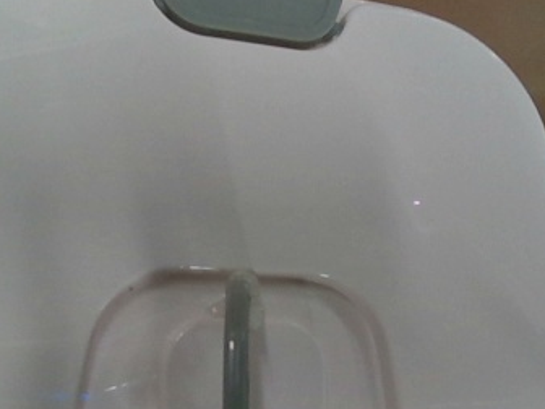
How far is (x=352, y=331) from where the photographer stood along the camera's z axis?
215 millimetres

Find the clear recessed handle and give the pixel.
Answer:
(234, 343)

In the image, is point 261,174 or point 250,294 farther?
point 261,174

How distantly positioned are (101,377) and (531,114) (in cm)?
17.2

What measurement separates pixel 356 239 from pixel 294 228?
0.022 metres

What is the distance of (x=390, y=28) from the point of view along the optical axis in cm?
22.1

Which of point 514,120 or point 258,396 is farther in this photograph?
point 514,120

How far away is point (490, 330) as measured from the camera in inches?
8.54

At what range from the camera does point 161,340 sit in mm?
198

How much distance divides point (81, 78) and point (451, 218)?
132mm

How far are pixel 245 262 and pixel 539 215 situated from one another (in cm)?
10.5

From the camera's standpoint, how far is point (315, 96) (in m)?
0.217

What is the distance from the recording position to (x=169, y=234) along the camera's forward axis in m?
0.206

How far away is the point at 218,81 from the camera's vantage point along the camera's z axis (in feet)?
0.690

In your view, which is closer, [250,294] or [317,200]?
[250,294]

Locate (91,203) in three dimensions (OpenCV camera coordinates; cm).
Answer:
(-5.7, 0.0, 20.0)

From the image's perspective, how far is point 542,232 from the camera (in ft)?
0.725

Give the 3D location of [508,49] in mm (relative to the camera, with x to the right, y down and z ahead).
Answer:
(208, -135, 561)
